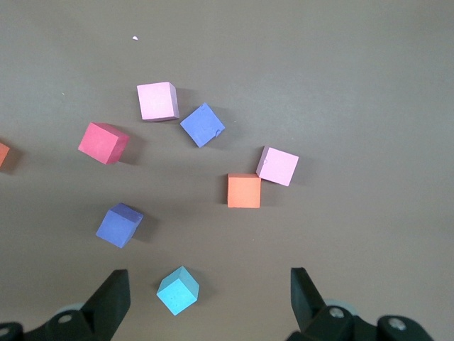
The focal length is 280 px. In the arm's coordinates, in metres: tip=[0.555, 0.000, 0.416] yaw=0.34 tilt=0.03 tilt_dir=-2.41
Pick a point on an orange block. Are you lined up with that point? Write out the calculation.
Orange block: at (245, 186)
Where the gripper would land: (226, 174)
Offset right in the picture ≈ 0.036 m
Offset up in the picture ≈ -0.015 m
Picture right, in the arm's axes = (cos(yaw), sin(yaw)) = (cos(0.34), sin(0.34)) = (0.943, 0.333)
Picture up, in the arm's axes = (-sin(yaw), cos(yaw)) = (-0.333, 0.943)
Move = offset right × picture right + offset up × picture up = 0.036 × (0.943, 0.333) + (-0.015) × (-0.333, 0.943) = (0.039, -0.002) m
Target = tip + move = (0.555, 0.000) + (0.039, -0.002) = (0.594, -0.002) m
Distance to move = √(0.039² + (-0.002)²) = 0.039 m
Lined up (within 0.02 m)? 0.039 ≥ 0.02, so no
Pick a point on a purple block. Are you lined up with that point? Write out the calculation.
Purple block: at (277, 167)
Where the gripper would land: (226, 174)
Offset right in the picture ≈ 0.097 m
Offset up in the picture ≈ 0.021 m
Picture right, in the arm's axes = (cos(yaw), sin(yaw)) = (cos(0.34), sin(0.34)) = (0.943, 0.333)
Picture up, in the arm's axes = (-sin(yaw), cos(yaw)) = (-0.333, 0.943)
Move = offset right × picture right + offset up × picture up = 0.097 × (0.943, 0.333) + 0.021 × (-0.333, 0.943) = (0.084, 0.052) m
Target = tip + move = (0.555, 0.000) + (0.084, 0.052) = (0.639, 0.052) m
Distance to move = √(0.084² + 0.052²) = 0.099 m
Lined up (within 0.02 m)? 0.099 ≥ 0.02, so no
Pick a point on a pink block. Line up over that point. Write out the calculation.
Pink block: at (103, 142)
Where the gripper would land: (226, 174)
Offset right in the picture ≈ -0.229 m
Offset up in the picture ≈ 0.073 m
Picture right, in the arm's axes = (cos(yaw), sin(yaw)) = (cos(0.34), sin(0.34)) = (0.943, 0.333)
Picture up, in the arm's axes = (-sin(yaw), cos(yaw)) = (-0.333, 0.943)
Move = offset right × picture right + offset up × picture up = -0.229 × (0.943, 0.333) + 0.073 × (-0.333, 0.943) = (-0.240, -0.007) m
Target = tip + move = (0.555, 0.000) + (-0.240, -0.007) = (0.315, -0.007) m
Distance to move = √((-0.240)² + (-0.007)²) = 0.240 m
Lined up before the move (within 0.02 m)? 0.240 ≥ 0.02, so no
